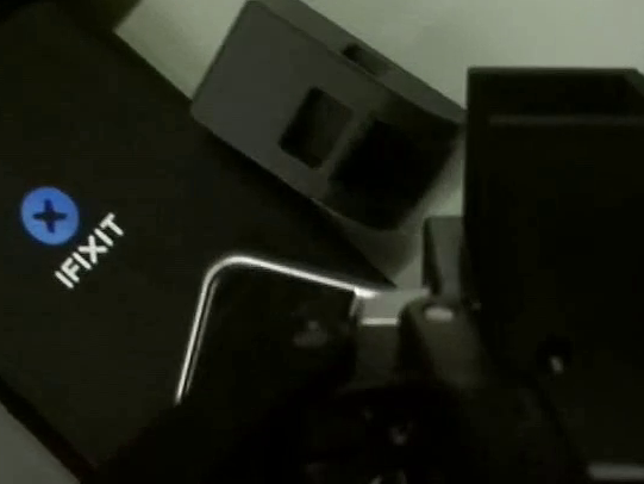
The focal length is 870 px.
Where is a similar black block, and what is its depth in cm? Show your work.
Position in the image: (326, 113)
Edges: (223, 45), (431, 183)
Size in the image = sqrt((431 - 223)^2 + (183 - 45)^2) = 250 px
True size: about 8.3 cm
Distance from the camera = focal length * true size / size in the image = 870 * 8.3 / 250 = 28.9 cm
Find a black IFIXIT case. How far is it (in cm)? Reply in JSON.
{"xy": [14, 197], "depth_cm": 31.3}
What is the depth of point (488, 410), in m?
0.097
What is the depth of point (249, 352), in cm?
11.5
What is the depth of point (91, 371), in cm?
32.7
